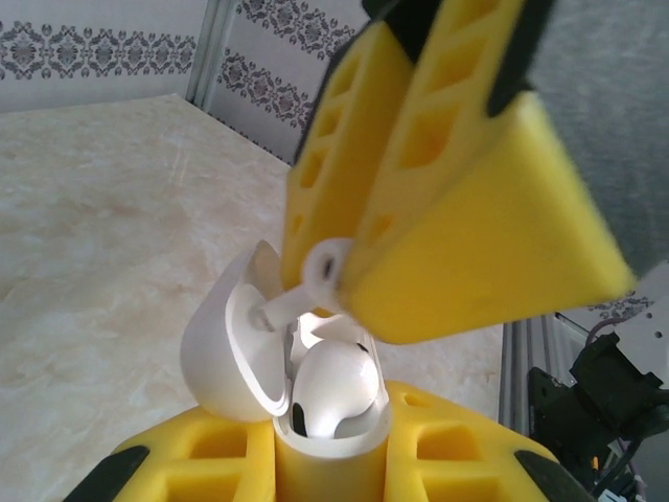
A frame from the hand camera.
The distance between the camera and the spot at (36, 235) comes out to 388 millimeters.
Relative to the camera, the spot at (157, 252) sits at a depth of 438 millimeters.
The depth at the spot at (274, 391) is 68 millimeters.
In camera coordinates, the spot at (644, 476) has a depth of 490 millimeters.
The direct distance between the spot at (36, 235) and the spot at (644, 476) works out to 725 millimeters.
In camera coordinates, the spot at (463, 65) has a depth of 63 millimeters.
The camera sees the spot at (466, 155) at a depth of 51 millimeters.
